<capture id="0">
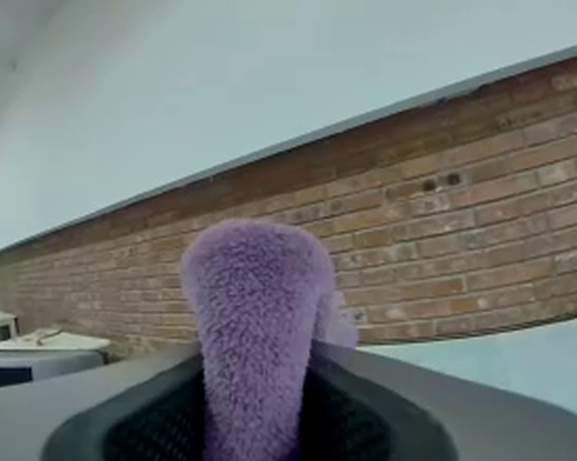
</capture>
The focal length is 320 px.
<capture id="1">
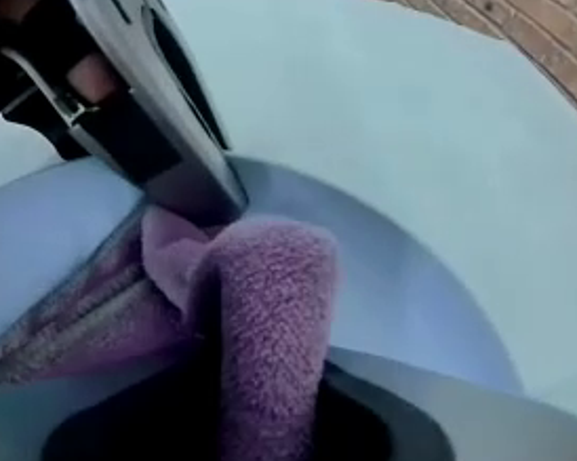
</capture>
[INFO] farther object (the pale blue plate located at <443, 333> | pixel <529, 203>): pixel <529, 203>
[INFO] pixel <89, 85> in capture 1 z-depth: 71 millimeters
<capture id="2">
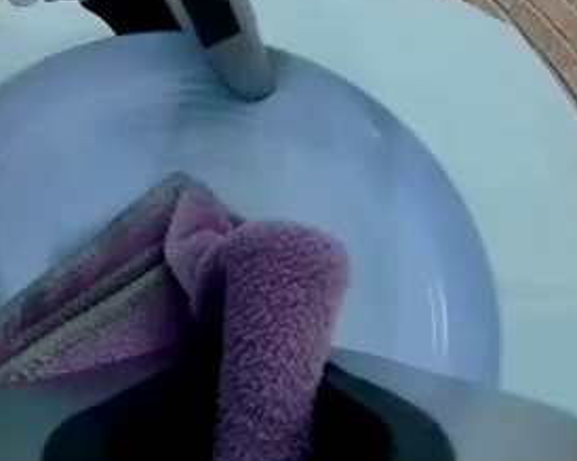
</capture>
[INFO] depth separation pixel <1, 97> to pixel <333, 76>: 64 millimeters
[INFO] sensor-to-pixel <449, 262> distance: 158 millimeters
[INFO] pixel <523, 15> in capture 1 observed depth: 488 millimeters
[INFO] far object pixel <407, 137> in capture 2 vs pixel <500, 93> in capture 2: pixel <500, 93> in capture 2
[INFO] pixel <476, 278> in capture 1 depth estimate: 175 millimeters
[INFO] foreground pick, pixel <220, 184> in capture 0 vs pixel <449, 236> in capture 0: pixel <449, 236> in capture 0
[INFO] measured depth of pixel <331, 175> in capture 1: 193 millimeters
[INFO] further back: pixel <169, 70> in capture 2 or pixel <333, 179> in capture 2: pixel <333, 179> in capture 2
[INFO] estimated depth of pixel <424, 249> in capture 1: 130 millimeters
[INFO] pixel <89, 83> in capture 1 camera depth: 71 millimeters
